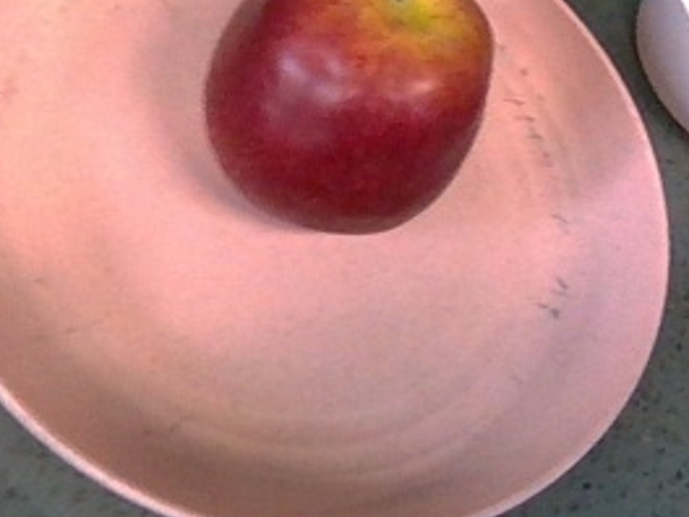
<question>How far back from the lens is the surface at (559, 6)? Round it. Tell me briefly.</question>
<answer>The camera is separated from the surface at (559, 6) by 35 cm.</answer>
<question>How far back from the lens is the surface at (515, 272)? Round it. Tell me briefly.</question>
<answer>The camera is separated from the surface at (515, 272) by 33 cm.</answer>
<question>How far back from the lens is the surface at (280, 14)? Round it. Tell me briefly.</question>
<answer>The camera is separated from the surface at (280, 14) by 26 cm.</answer>
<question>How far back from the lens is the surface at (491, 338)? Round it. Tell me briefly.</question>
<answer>The camera is separated from the surface at (491, 338) by 31 cm.</answer>
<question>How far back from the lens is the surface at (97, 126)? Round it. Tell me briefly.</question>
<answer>The camera is separated from the surface at (97, 126) by 31 cm.</answer>
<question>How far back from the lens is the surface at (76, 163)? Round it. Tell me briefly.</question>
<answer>The camera is separated from the surface at (76, 163) by 30 cm.</answer>
